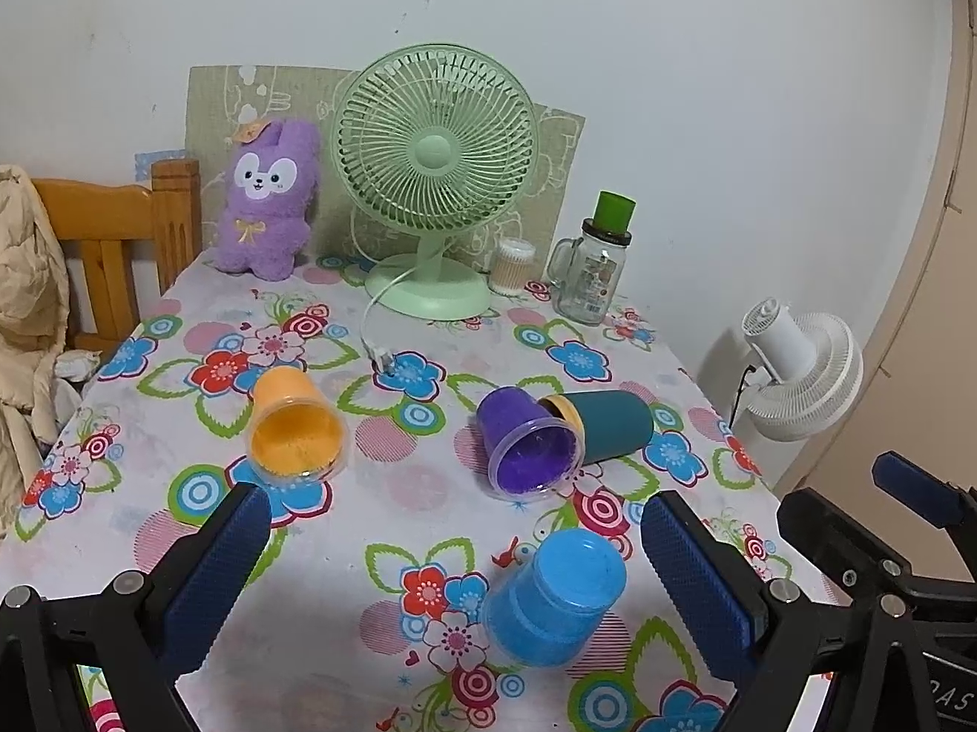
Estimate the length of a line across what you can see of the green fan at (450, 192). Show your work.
Physical span ≈ 18.7 cm
Endpoints: (356, 208), (524, 181)
Apparent span = √((524 - 356)² + (208 - 181)²) = 170 px
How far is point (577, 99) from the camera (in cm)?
59.2
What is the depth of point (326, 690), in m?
0.200
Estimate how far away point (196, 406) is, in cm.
36.6
